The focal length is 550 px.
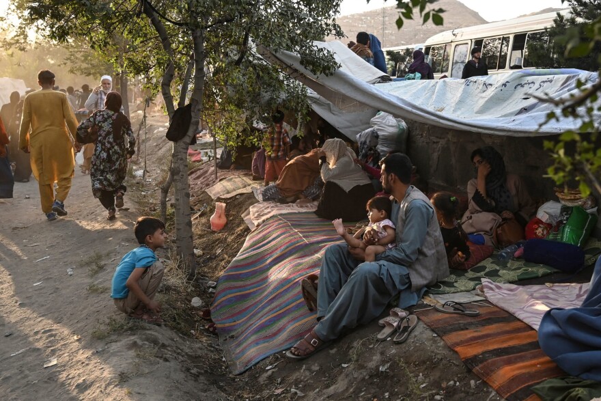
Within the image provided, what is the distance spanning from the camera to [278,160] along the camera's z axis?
8.48 metres

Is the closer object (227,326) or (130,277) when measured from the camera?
(130,277)

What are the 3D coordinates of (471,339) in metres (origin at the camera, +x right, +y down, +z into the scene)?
(1.05, 0.85, 3.36)

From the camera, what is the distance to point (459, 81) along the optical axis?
6016 mm

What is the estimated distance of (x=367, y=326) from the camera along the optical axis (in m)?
3.98

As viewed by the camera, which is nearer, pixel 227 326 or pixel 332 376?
pixel 332 376

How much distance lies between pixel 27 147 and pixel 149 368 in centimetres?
523

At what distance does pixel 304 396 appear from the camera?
3.68m

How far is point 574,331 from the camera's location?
2865mm

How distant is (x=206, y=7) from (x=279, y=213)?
9.57ft

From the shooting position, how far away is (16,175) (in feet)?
37.0

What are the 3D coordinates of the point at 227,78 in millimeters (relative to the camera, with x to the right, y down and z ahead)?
(-755, -1257, 5641)

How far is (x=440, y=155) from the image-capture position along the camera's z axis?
6.95 metres

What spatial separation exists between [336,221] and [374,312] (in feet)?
2.33

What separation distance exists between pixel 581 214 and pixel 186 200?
12.3ft

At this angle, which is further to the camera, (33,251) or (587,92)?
(33,251)

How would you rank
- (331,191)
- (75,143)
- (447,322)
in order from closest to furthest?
1. (447,322)
2. (331,191)
3. (75,143)

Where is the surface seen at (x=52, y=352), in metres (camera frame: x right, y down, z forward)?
(-1.89, 1.16, 4.17)

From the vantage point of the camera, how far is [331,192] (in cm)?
663

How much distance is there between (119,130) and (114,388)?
452 centimetres

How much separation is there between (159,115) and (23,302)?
19790 millimetres

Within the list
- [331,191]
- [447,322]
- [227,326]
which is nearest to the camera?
[447,322]

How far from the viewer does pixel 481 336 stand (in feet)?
11.2
